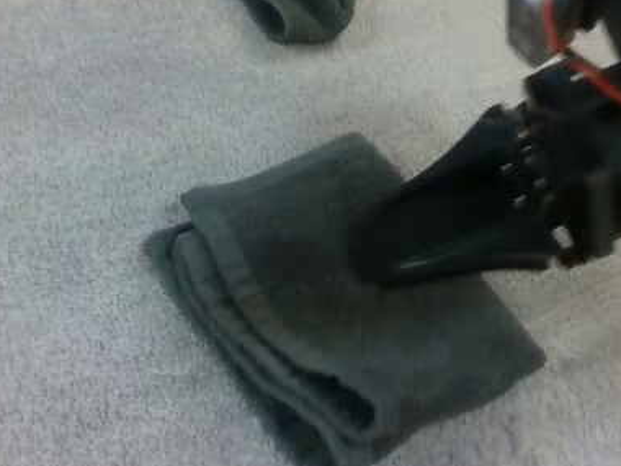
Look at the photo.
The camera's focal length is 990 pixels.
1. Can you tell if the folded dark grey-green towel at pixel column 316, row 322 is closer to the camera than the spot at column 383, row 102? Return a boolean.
true
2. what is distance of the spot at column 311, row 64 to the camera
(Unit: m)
Depth: 0.494m.
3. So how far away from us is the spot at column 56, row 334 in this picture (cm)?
It's roughly 36.4cm from the lens.
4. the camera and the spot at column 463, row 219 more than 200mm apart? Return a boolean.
true
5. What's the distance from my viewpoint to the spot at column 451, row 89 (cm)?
About 52.7cm from the camera.
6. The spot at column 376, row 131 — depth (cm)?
I'd estimate 48.7cm.
